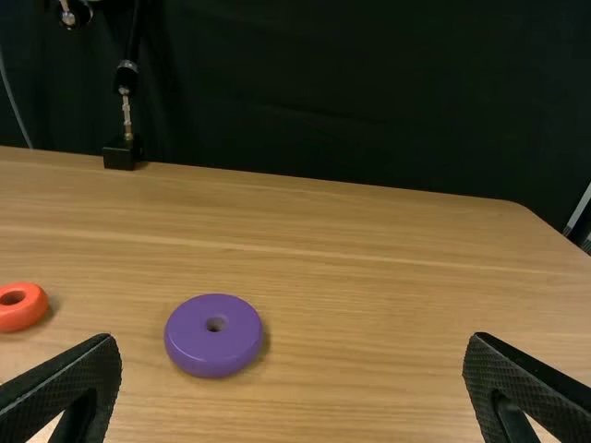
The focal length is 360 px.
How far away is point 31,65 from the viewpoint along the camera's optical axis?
0.614 m

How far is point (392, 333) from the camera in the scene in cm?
32.9

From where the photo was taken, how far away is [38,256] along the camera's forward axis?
0.361 meters

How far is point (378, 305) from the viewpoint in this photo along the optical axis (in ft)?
1.186

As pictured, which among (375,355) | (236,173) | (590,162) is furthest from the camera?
(590,162)

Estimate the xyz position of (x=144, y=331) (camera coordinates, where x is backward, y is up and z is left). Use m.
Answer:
(-0.295, -0.090, 0.120)

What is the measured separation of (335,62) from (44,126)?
55.1 centimetres

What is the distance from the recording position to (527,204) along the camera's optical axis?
2.432ft

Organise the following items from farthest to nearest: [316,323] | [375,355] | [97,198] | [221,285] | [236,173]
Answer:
[236,173], [97,198], [221,285], [316,323], [375,355]

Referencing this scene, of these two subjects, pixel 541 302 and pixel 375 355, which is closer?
pixel 375 355

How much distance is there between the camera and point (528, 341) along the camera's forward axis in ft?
1.122

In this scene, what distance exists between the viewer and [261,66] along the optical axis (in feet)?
2.073

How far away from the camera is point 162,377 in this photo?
0.261m

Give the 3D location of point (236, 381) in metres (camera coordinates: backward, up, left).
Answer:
(-0.266, -0.118, 0.039)

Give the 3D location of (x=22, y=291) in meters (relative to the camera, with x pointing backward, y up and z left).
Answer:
(-0.290, -0.056, 0.218)

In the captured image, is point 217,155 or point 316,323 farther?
point 217,155

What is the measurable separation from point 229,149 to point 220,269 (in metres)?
0.383

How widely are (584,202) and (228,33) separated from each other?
2.569 feet

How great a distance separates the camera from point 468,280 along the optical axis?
421 mm

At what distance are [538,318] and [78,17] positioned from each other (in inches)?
26.05

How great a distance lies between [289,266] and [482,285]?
0.743 ft

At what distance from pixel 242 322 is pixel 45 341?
0.152 m

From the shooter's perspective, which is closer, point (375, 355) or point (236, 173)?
point (375, 355)
